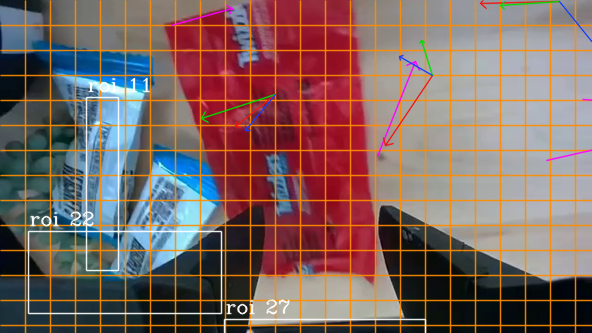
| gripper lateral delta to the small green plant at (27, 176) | 11 cm left |
